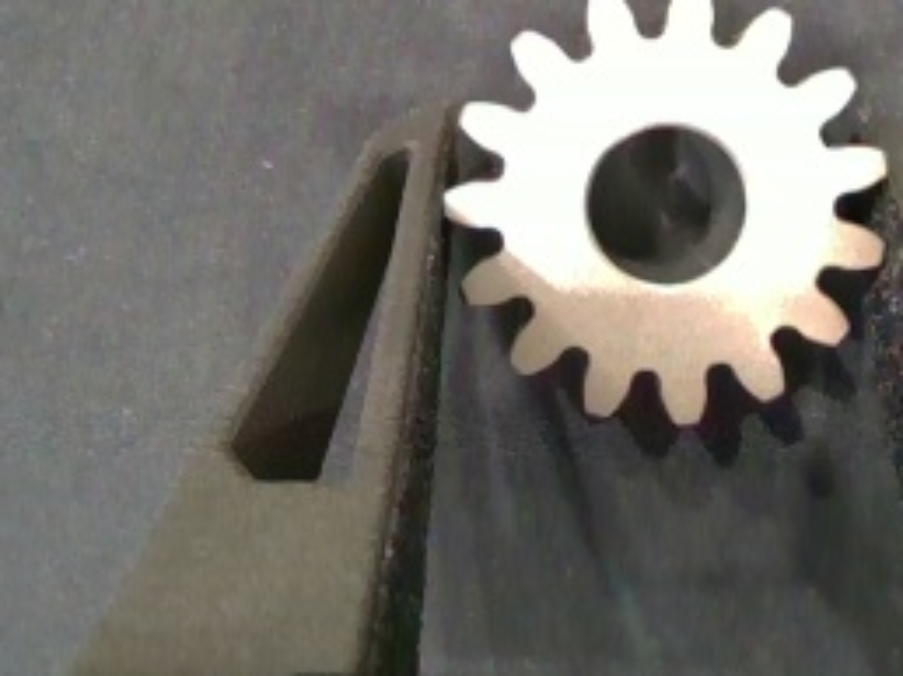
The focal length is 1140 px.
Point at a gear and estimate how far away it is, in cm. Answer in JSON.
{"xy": [680, 82], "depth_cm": 11.3}
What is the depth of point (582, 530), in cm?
13.6
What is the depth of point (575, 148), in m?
0.113
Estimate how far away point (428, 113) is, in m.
0.129
